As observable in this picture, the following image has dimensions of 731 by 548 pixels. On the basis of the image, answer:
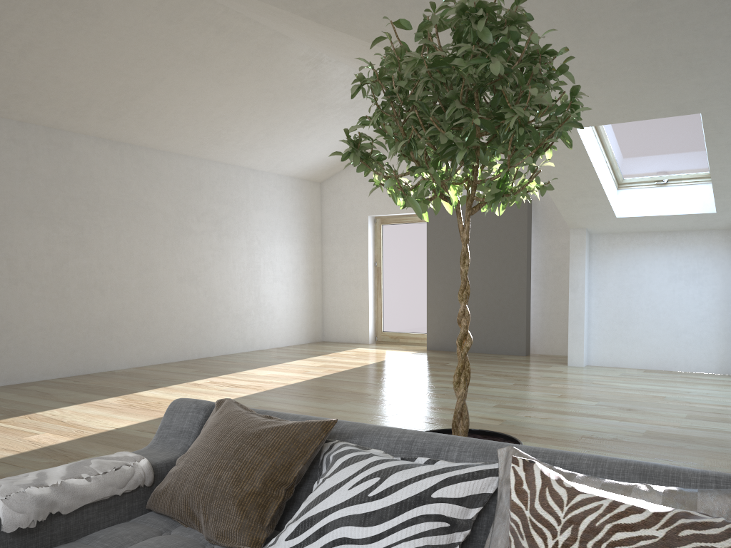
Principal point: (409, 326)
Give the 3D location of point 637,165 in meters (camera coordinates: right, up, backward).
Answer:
(2.50, 1.76, -6.95)

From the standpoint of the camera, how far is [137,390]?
6319 millimetres

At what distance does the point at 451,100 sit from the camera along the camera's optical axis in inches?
71.4

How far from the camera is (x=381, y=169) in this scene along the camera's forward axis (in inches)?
81.6

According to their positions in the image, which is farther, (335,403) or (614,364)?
(614,364)

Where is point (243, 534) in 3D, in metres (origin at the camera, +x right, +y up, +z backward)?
(-0.43, -0.53, -1.63)

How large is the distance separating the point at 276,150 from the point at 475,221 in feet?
10.1

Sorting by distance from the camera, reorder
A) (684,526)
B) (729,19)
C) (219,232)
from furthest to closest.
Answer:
(219,232) > (729,19) > (684,526)

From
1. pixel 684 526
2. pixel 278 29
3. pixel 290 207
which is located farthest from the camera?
pixel 290 207

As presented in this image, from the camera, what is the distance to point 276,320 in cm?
1018

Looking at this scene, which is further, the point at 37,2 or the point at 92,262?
the point at 92,262

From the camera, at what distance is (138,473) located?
1.90m

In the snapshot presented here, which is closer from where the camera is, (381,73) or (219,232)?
(381,73)

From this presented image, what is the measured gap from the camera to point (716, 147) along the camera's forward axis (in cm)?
572

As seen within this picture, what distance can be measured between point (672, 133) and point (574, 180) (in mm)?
1041

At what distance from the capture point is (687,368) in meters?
7.45

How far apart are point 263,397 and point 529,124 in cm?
457

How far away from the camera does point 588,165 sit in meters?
6.41

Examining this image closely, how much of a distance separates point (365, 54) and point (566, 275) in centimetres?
435

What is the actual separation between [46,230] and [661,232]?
22.9 feet

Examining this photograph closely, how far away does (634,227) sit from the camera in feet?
24.7

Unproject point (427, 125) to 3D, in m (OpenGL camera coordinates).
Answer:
(0.06, 0.65, -2.04)

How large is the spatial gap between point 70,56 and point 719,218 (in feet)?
22.3
